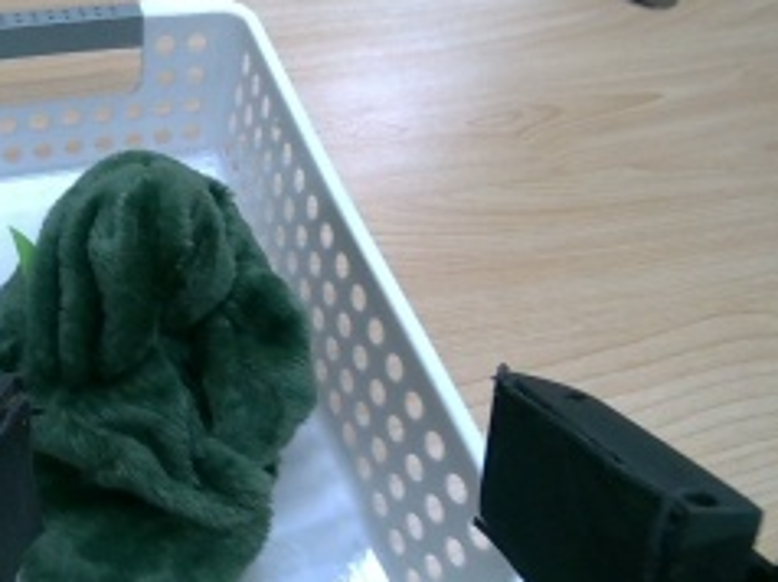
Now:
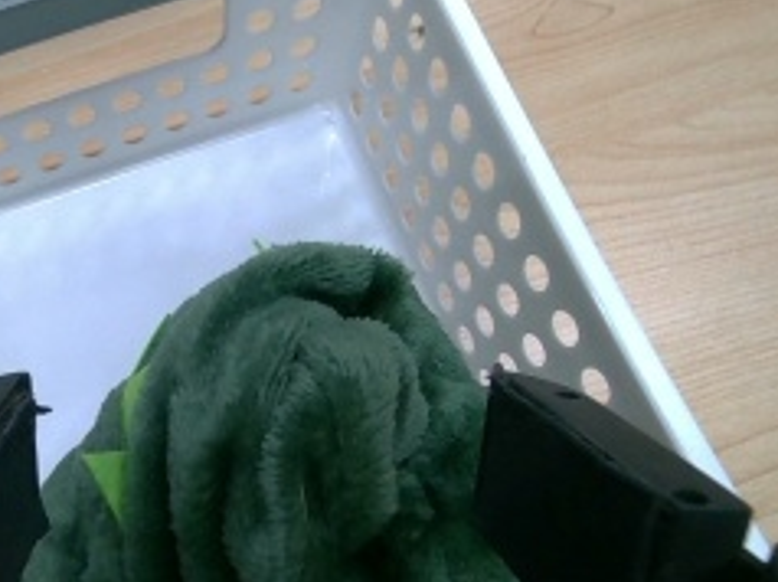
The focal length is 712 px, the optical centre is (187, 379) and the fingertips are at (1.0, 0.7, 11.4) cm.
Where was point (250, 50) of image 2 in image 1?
[156, 99]
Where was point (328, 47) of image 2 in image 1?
[209, 108]
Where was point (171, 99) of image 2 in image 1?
[100, 124]
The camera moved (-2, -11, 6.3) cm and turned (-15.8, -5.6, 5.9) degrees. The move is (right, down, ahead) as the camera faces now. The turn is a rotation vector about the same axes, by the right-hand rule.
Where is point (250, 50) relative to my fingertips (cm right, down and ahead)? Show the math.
In image 1: (156, 99)
Lens distortion: small
With the camera's turn undone = (156, 99) rotated by (15.8, 5.6, -5.9) degrees = (182, -160)
Parallax in y = -160 - 50 = -210 px
Pixels from centre = -160 - 379 = -539 px
Depth = (focal length * move down - pixels from centre * move ahead) / parallax = (712 * (-11) - (-539) * 6.3) / (-210) = (-7832 - (-3395.7)) / (-210) = -4436.3 / (-210) = 21.1 cm
Right of the camera = (x - centre x) * depth / focal length = (250 - 187) * 21.1 / 712 = 1.9 cm
Down from the camera = (y - centre y) * depth / focal length = (50 - 379) * 21.1 / 712 = -9.7 cm
From the fingertips = (right, down, depth) - fingertips = (1.9, -9.7, 21.1) - (1.0, 0.7, 11.4) = (0.9, -10.4, 9.7) cm
Between the fingers? no
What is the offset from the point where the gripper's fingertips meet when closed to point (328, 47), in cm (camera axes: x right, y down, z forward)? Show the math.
In image 1: (209, 108)
Lens distortion: small
With the camera's turn undone = (209, 108) rotated by (15.8, 5.6, -5.9) degrees = (245, -158)
Parallax in y = -158 - 47 = -205 px
Pixels from centre = -158 - 379 = -537 px
Depth = (focal length * move down - pixels from centre * move ahead) / parallax = (712 * (-11) - (-537) * 6.3) / (-205) = (-7832 - (-3383.1)) / (-205) = -4448.9 / (-205) = 21.7 cm
Right of the camera = (x - centre x) * depth / focal length = (328 - 187) * 21.7 / 712 = 4.3 cm
Down from the camera = (y - centre y) * depth / focal length = (47 - 379) * 21.7 / 712 = -10.1 cm
From the fingertips = (right, down, depth) - fingertips = (4.3, -10.1, 21.7) - (1.0, 0.7, 11.4) = (3.3, -10.8, 10.3) cm
Between the fingers? no
